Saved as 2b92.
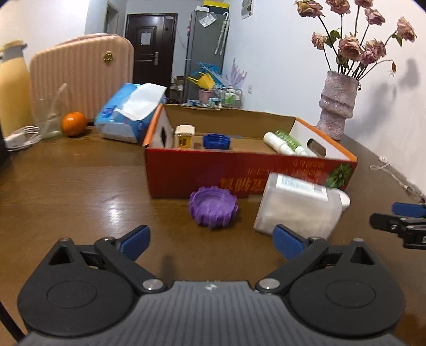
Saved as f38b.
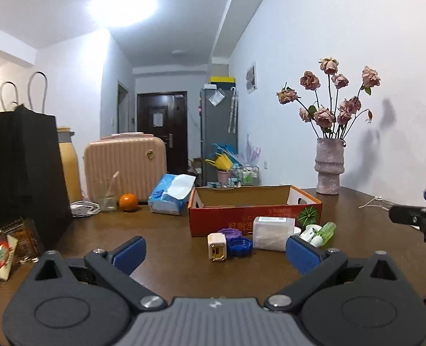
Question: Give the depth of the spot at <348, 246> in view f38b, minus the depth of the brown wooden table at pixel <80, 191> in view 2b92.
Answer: 16.5 centimetres.

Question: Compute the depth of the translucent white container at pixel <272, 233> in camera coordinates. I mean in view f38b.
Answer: 40.6 centimetres.

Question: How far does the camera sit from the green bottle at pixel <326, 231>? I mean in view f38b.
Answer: 42.6 centimetres.

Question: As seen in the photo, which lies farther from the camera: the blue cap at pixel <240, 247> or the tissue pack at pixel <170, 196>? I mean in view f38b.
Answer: The tissue pack.

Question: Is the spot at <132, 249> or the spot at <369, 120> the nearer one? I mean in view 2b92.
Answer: The spot at <132, 249>.

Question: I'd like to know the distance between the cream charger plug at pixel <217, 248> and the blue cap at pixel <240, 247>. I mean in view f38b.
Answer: 4.8 centimetres.

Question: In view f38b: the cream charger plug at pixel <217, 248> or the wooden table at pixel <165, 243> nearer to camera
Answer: The cream charger plug.

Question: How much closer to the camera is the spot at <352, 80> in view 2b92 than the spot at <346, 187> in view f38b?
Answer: 51.6 centimetres.

